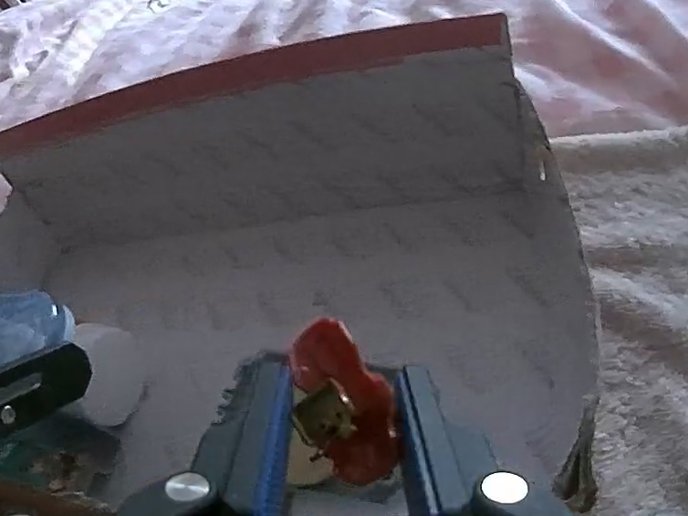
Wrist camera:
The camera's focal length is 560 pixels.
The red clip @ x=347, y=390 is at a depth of 11.6 cm.
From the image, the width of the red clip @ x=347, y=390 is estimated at 2.2 cm.
